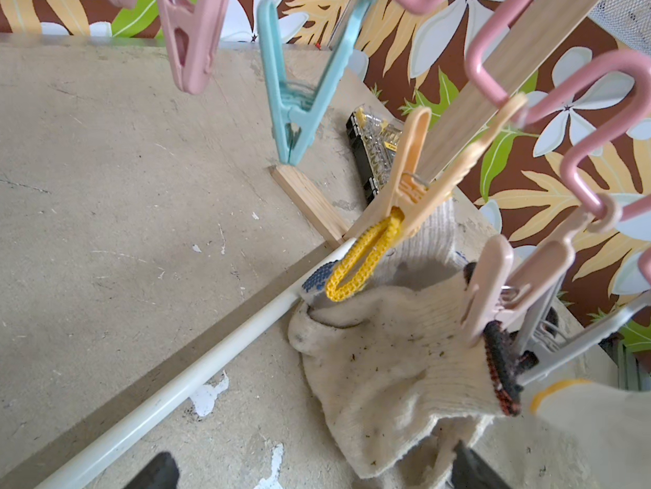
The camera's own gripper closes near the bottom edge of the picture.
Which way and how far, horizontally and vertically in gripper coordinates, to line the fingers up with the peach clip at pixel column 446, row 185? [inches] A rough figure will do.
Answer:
To center the peach clip at pixel column 446, row 185 on the tool axis, the gripper moves 2 inches to the right and 2 inches up.
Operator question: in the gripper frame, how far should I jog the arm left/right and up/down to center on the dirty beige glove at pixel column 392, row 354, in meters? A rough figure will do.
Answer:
The gripper should go 0.04 meters to the right and 0.05 meters down.
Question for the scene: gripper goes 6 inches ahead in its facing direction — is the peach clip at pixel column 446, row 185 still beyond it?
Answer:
No
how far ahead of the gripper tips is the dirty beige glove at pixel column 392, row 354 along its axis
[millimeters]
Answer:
Looks like 109 millimeters.
